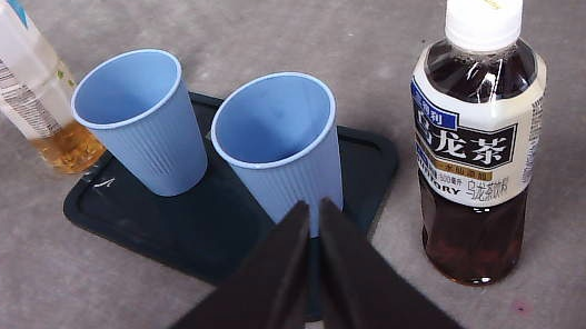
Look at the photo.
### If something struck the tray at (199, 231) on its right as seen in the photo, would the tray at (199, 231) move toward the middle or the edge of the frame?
the edge

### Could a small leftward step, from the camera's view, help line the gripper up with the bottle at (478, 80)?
no

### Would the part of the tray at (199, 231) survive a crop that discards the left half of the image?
no

